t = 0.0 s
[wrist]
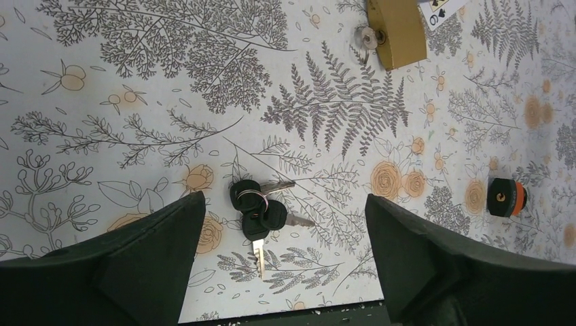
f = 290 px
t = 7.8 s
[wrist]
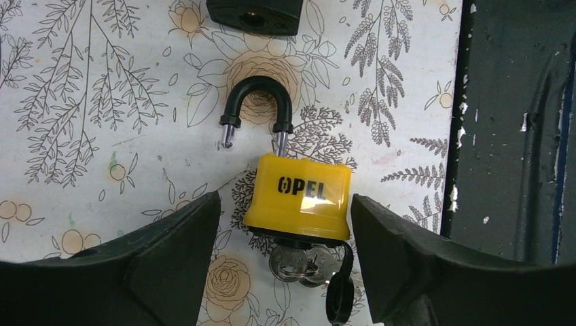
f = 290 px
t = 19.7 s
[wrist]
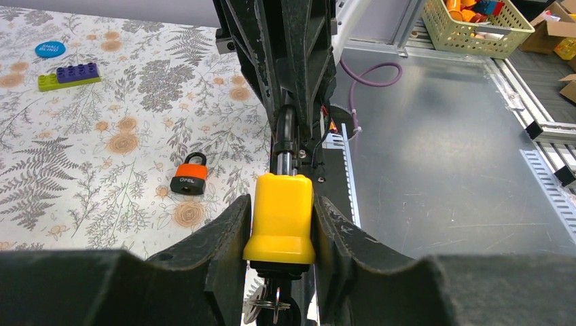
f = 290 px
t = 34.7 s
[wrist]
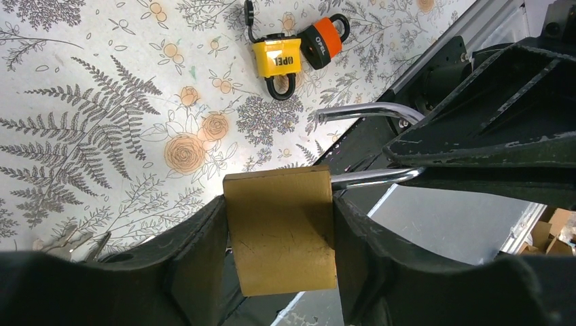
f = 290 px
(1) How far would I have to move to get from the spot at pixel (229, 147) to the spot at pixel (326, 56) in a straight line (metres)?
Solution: Straight line: 0.149 meters.
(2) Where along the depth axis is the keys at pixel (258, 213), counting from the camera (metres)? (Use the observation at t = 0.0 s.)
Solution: That's 0.212 meters.
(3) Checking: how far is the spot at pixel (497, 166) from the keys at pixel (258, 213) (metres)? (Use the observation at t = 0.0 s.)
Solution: Best guess: 0.327 meters.
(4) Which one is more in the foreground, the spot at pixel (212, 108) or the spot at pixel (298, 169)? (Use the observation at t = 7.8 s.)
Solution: That's the spot at pixel (298, 169).
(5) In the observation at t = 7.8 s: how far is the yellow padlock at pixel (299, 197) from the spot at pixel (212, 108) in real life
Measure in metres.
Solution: approx 0.069 meters
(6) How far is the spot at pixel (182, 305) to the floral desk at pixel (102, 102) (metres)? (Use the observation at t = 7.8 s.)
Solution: About 0.116 meters, straight-line.
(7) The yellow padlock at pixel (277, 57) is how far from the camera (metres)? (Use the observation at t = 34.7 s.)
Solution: It's 0.297 meters away.
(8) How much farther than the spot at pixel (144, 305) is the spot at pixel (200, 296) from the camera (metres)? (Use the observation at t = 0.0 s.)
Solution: About 0.114 meters further away.
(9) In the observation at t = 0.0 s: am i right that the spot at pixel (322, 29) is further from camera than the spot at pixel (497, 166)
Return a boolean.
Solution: false
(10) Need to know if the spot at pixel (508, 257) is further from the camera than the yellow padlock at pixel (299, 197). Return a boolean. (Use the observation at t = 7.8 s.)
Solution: true
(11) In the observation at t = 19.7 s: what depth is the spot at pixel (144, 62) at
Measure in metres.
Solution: 0.584 meters or so.
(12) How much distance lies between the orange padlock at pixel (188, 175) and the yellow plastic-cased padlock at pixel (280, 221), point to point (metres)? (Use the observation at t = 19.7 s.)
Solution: Around 0.330 meters.
